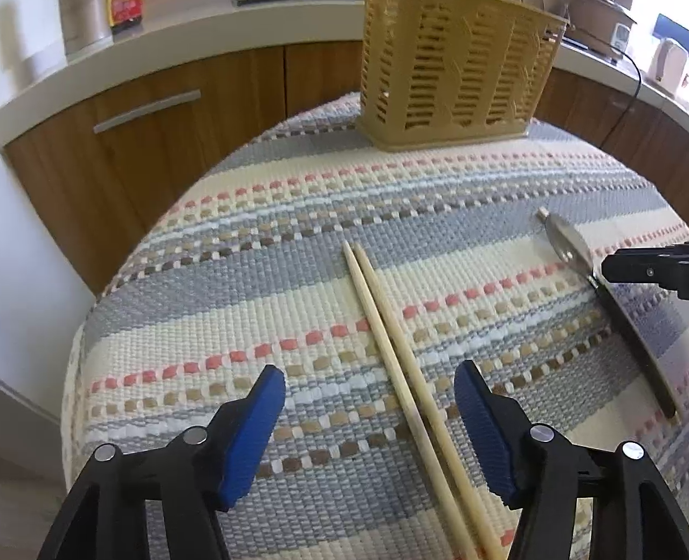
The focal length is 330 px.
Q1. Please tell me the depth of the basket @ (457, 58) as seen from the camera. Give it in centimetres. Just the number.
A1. 19.7

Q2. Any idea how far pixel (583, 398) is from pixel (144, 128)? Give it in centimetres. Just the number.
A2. 48.6

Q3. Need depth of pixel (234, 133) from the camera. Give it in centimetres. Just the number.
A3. 38.1

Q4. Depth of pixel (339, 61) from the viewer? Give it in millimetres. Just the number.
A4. 348

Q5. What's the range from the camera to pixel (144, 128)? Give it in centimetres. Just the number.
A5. 32.0

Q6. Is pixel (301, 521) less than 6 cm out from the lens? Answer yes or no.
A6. no

